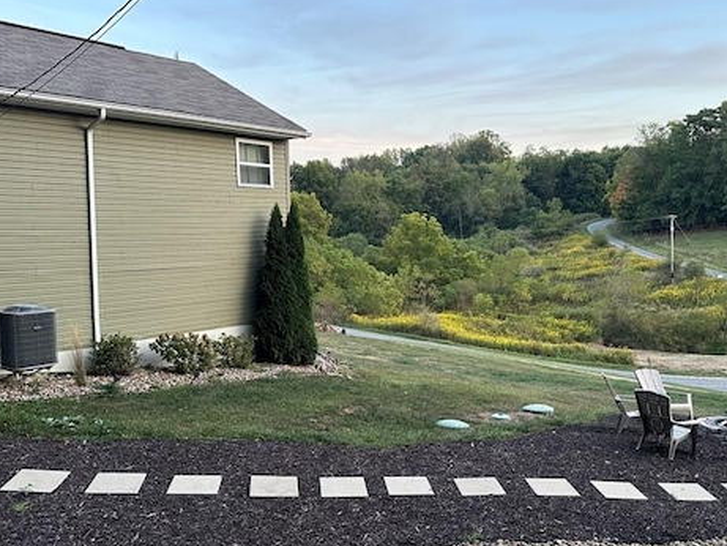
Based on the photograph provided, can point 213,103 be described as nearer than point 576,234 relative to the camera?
Yes

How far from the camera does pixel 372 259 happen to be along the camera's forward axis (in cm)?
4178

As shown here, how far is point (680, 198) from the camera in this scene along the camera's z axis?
56047mm

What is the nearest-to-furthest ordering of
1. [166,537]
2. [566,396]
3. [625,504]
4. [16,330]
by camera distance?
[166,537] < [625,504] < [16,330] < [566,396]

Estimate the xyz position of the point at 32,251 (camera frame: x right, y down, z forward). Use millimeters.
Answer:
(-4001, -251, 8124)

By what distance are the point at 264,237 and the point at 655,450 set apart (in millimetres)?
6784

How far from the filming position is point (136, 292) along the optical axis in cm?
909

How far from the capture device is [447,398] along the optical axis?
8190 millimetres

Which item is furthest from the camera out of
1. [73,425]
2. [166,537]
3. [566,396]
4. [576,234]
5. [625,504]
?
[576,234]

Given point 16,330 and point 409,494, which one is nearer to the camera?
point 409,494

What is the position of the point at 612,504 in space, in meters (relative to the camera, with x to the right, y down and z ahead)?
(1.83, 1.69, 4.59)

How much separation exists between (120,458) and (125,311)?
163 inches

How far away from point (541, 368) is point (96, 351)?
10.8m

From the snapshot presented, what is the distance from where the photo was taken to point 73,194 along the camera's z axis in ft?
27.7

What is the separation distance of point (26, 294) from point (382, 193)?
47930 millimetres

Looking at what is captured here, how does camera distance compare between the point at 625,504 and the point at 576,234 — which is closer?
the point at 625,504

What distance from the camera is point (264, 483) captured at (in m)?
4.73

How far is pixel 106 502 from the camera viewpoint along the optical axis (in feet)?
14.1

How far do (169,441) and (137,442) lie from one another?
25 cm

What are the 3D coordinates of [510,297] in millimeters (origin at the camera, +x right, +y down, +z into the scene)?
(8082, 1349, 35098)

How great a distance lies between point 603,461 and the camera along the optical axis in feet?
18.5

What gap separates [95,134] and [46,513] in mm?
5788

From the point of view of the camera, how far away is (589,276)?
125 ft
